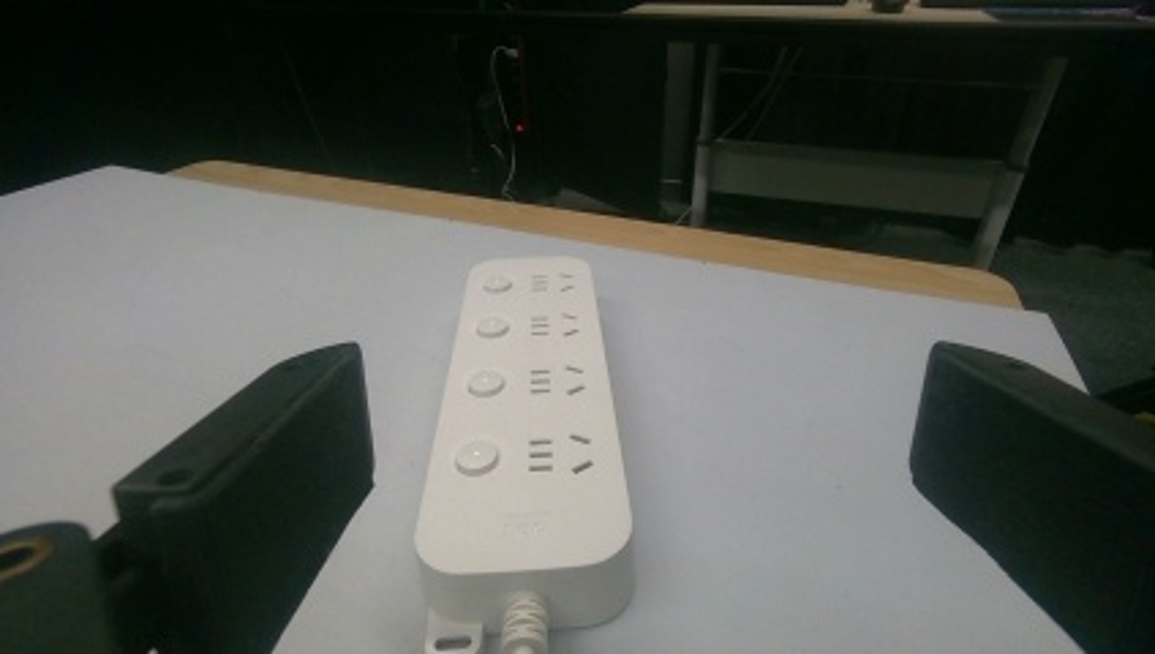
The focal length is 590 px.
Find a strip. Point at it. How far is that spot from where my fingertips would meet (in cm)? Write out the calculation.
Where the fingertips would meet: at (623, 361), depth ≈ 11.2 cm
Strip: at (527, 421), depth ≈ 22.5 cm
Forward = object depth − fingertip depth = 22.5 − 11.2 = 11.3 cm
Right of the fingertips ≈ -2.8 cm
Down from the fingertips ≈ 2.9 cm
Total distance = √(forward² + right² + down²) = √(11.3² + (-2.8)² + 2.9²) = 12.0 cm
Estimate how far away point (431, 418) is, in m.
0.27
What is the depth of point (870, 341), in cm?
32.4
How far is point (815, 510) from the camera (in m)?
0.23
